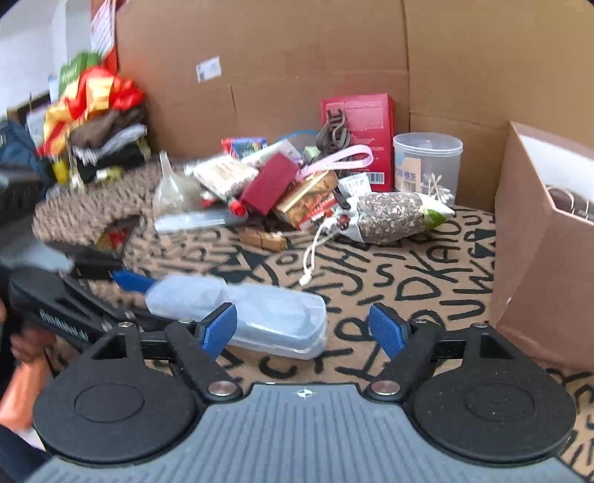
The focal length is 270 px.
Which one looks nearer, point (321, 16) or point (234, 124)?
point (321, 16)

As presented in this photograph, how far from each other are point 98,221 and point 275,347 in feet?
1.500

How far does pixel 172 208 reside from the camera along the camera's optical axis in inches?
15.50

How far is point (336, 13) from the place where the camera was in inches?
12.12

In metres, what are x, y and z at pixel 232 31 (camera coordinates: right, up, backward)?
(-0.135, 0.391, -0.398)

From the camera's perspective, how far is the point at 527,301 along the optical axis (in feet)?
0.430

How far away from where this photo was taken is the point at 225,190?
1.133ft

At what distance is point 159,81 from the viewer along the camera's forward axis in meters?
0.570

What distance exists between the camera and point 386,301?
0.220 m

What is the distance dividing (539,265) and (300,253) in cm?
22.1

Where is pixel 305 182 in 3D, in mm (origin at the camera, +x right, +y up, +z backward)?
(0, 68, -319)

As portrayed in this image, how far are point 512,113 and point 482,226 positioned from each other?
0.161 meters

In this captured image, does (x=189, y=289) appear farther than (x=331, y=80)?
No

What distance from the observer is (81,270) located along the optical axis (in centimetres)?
17.4

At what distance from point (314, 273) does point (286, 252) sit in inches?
1.90

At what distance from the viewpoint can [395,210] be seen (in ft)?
0.863

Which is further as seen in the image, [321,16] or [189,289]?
[321,16]
